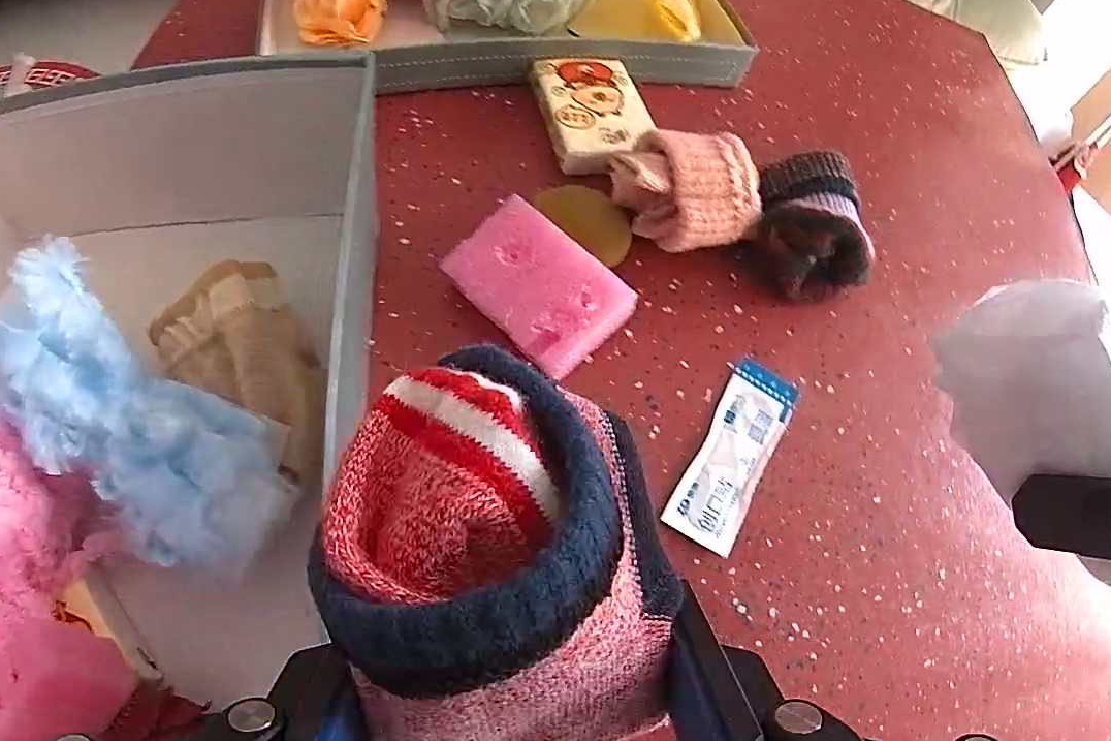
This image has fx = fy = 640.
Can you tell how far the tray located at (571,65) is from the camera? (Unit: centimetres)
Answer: 31 centimetres
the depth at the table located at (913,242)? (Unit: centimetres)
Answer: 34 centimetres
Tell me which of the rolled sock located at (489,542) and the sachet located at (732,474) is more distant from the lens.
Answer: the sachet
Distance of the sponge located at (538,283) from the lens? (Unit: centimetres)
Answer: 26 centimetres
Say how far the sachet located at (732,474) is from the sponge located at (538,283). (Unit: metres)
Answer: 0.12 metres
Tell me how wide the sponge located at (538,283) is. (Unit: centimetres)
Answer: 5 centimetres
